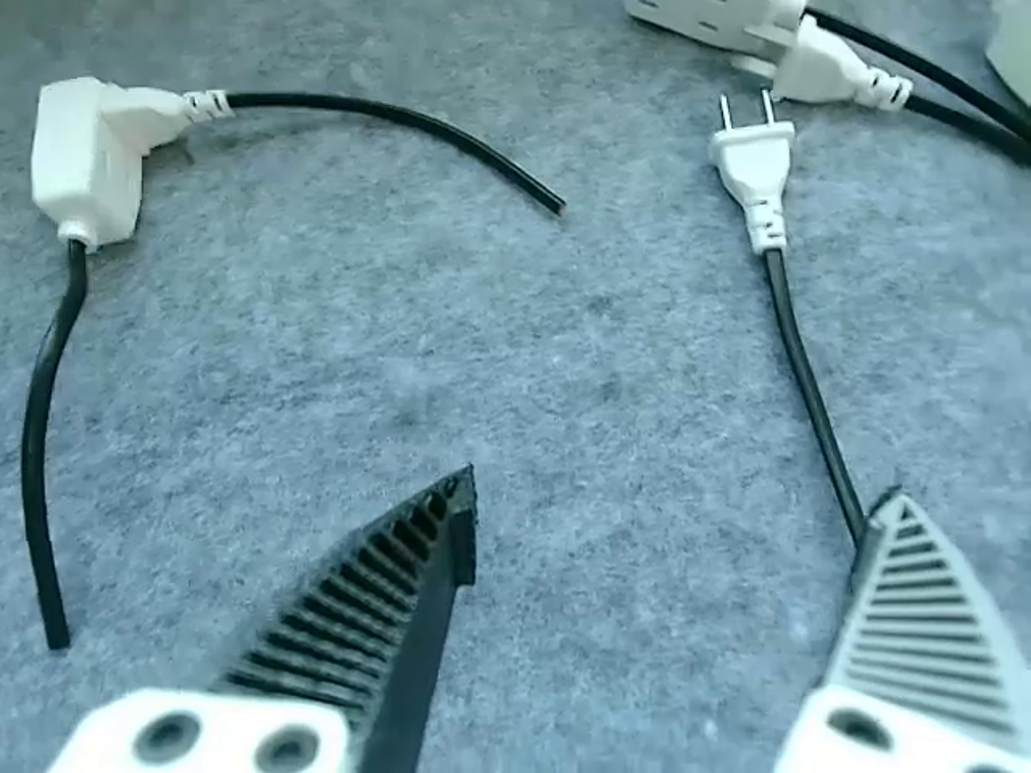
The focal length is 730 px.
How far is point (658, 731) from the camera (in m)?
0.17
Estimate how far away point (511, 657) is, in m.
0.18
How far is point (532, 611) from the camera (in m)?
0.18
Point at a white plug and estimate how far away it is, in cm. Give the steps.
Pixel: (749, 157)
Edges: (718, 170), (786, 174)
Apparent size = sqrt((786 - 718)**2 + (174 - 170)**2) = 68 px
Physical size ~ 1.9 cm
Distance = focal length * physical size / apparent size = 730 * 1.9 / 68 = 20.4 cm
